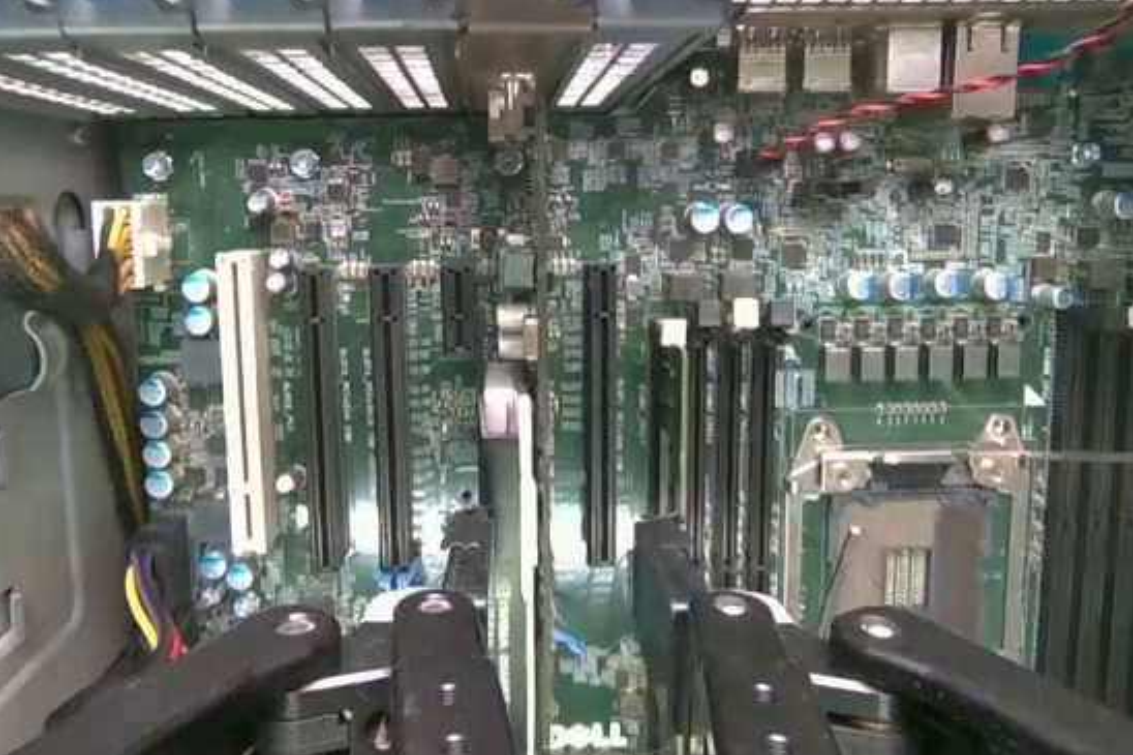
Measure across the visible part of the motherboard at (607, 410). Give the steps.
Actual size ≈ 28.3 cm
Edge pixels: (146, 458), (1092, 360)
Size in pixels = √((1092 − 146)² + (458 − 360)²) = 951 px
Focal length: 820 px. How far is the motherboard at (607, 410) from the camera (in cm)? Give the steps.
Distance = focal length × actual size / size in pixels = 820 × 28.3 / 951 = 24.4 cm
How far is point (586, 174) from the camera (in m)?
0.236
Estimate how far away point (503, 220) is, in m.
0.236
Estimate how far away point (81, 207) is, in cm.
22.2
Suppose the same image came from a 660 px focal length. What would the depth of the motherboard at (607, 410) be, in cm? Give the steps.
Distance = focal length × actual size / size in pixels = 660 × 28.3 / 951 = 19.6 cm
